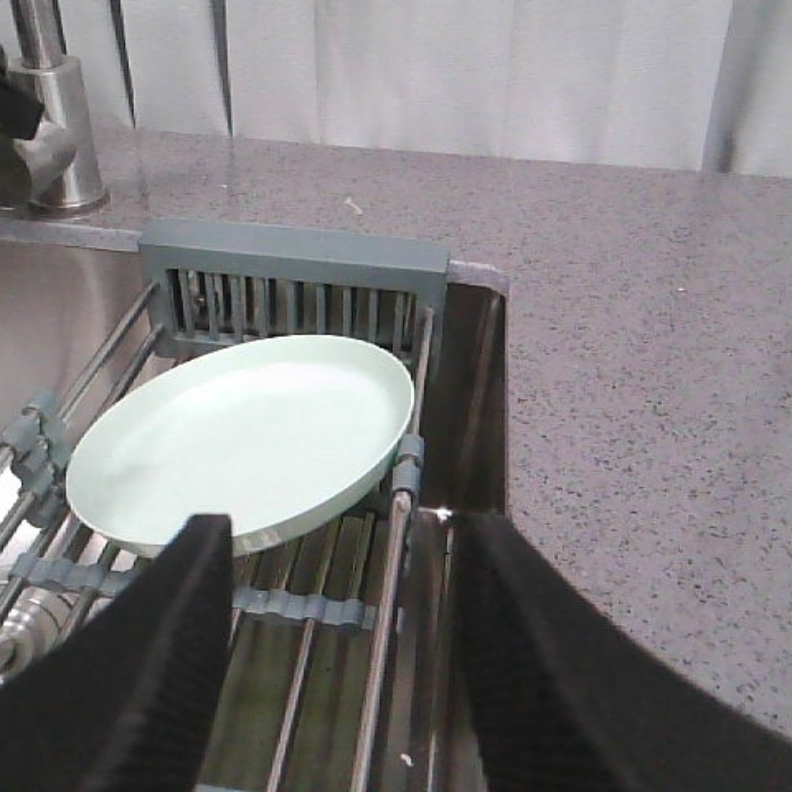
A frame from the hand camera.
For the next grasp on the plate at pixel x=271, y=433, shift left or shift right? Left
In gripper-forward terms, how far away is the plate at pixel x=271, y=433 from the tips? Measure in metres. Around 0.303 m
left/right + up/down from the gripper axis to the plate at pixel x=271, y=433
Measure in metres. Left 0.042 m; down 0.126 m
